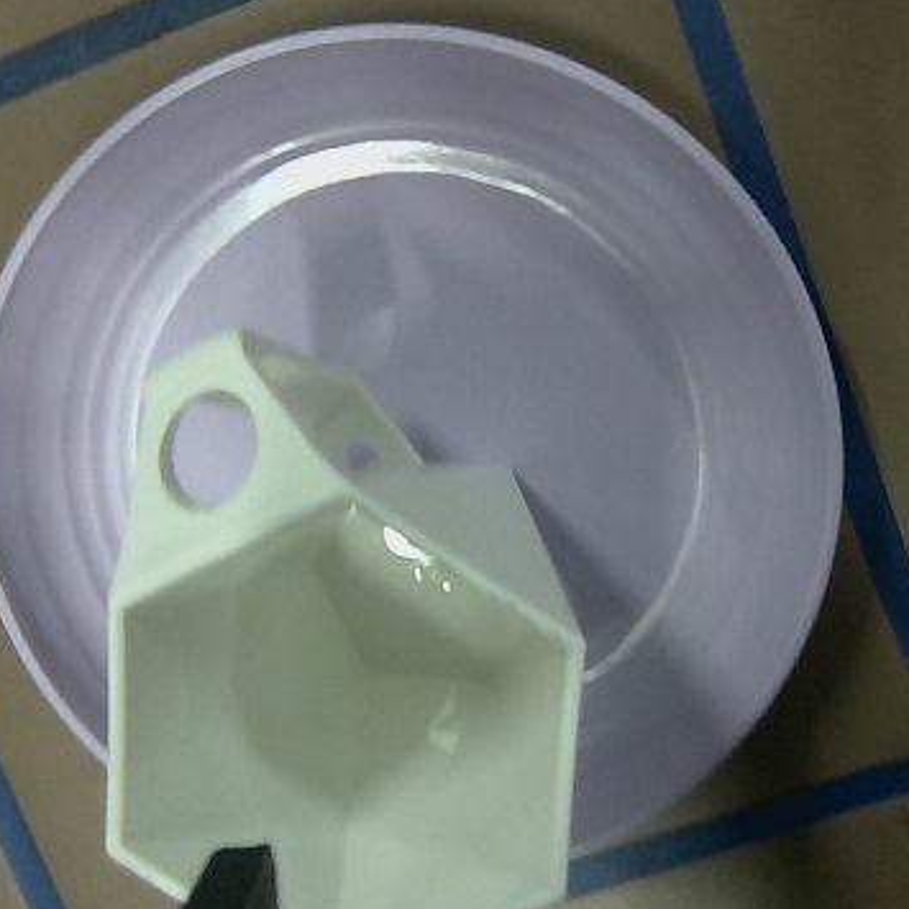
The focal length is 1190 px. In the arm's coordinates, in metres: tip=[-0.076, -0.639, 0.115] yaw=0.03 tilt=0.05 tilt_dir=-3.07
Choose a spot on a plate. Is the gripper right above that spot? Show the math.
Plate: pixel (441, 211)
Going straight down, the gripper lands at: (635, 602)
Offset right in the picture ~ -0.044 m
Offset up in the picture ~ 0.096 m
Picture right, in the arm's axes = (cos(yaw), sin(yaw)) = (cos(0.03), sin(0.03)) = (1.000, 0.030)
Picture up, in the arm's axes = (-sin(yaw), cos(yaw)) = (-0.030, 1.000)
Move = offset right * picture right + offset up * picture up = -0.044 * (1.000, 0.030) + 0.096 * (-0.030, 1.000) = (-0.047, 0.095) m
New position = tip + move = (-0.076, -0.639) + (-0.047, 0.095) = (-0.123, -0.544) m
Length of the move = sqrt((-0.047)**2 + 0.095**2) = 0.106 m
Lined up (within 0.02 m)? 0.106 >= 0.02, so no
